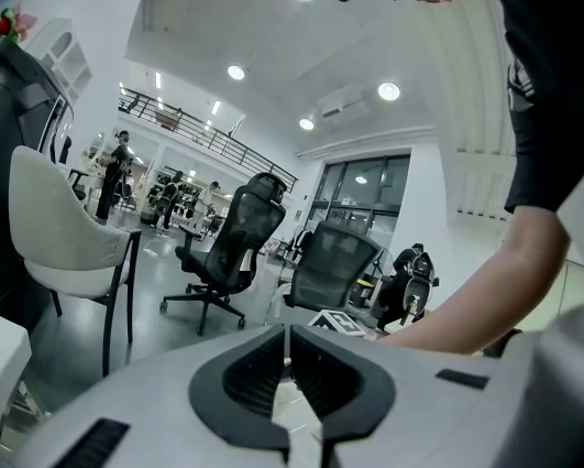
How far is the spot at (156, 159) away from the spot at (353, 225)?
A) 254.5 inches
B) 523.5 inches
A)

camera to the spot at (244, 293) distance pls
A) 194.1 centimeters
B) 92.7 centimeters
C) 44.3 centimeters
A)

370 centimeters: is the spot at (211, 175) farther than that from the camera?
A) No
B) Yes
B)

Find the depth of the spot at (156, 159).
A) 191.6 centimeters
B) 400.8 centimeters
B)

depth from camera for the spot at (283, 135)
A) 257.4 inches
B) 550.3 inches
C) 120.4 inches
A)

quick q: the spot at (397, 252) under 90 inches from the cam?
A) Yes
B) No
B)

